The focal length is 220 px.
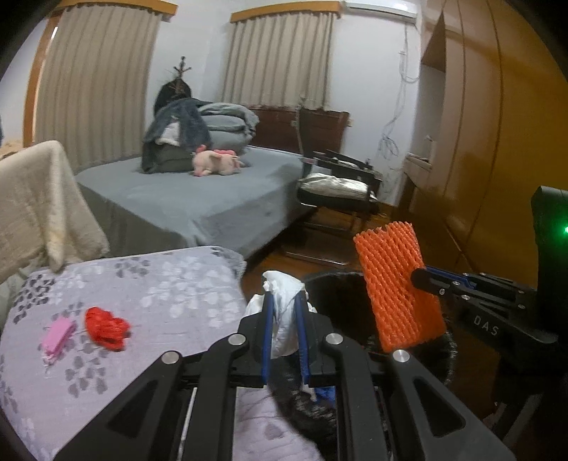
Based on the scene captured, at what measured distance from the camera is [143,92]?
173.6 cm

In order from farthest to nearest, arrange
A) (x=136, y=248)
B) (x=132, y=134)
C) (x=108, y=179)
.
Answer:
(x=132, y=134) > (x=108, y=179) > (x=136, y=248)

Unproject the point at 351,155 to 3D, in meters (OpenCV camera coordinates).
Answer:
(0.759, -0.967, 2.223)

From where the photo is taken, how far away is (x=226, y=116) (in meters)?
1.287

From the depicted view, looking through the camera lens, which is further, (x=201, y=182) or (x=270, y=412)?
(x=201, y=182)

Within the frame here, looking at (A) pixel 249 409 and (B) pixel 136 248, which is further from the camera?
(B) pixel 136 248

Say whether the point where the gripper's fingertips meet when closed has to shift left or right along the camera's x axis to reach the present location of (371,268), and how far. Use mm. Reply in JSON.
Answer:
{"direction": "right", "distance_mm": 85}

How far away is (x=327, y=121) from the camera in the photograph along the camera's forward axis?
2.093m

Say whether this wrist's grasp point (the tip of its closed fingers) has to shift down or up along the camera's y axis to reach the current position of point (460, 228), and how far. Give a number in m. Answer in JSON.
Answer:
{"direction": "up", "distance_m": 0.076}

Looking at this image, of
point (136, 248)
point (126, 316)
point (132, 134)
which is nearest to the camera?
point (126, 316)

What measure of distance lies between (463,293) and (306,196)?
1126mm

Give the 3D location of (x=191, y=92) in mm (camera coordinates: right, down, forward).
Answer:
(-1289, -2075, 2300)

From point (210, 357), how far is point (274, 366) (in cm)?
20.6

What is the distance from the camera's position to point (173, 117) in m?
1.133

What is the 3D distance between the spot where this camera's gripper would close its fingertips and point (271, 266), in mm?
1159

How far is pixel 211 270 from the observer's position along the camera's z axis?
0.412 metres

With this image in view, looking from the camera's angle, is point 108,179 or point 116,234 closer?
point 116,234

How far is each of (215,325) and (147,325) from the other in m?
0.114

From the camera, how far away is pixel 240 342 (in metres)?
0.075

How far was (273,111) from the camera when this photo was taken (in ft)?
7.510

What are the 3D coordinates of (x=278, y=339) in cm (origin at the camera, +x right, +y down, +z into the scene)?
(-0.3, 5.8, 12.0)

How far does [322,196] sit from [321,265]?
0.434 metres

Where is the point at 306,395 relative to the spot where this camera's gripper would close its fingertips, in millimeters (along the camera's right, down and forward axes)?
(25, 137, 67)

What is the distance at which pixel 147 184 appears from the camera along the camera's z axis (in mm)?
996

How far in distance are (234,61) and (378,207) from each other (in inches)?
105.97

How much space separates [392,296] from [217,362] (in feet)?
0.542

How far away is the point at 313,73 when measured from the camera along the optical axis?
1.886 m
